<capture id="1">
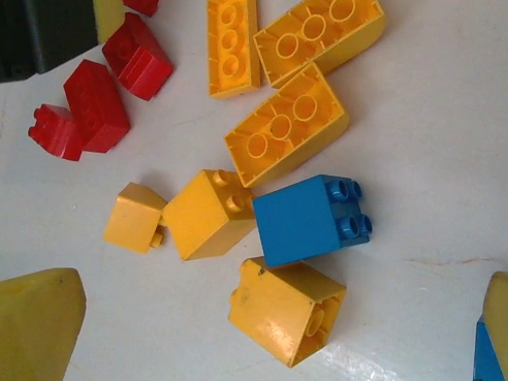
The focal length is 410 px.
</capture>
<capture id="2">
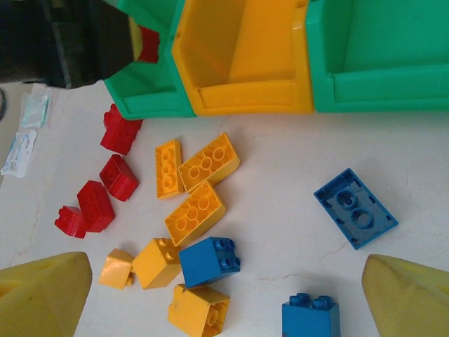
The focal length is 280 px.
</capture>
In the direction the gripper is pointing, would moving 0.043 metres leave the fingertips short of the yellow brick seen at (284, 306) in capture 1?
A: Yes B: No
A
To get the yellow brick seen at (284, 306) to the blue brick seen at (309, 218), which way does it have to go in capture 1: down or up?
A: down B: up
B
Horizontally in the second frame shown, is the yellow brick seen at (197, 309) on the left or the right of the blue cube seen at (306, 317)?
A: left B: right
A
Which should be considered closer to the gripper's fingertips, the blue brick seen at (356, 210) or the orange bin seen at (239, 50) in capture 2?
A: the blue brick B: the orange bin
A
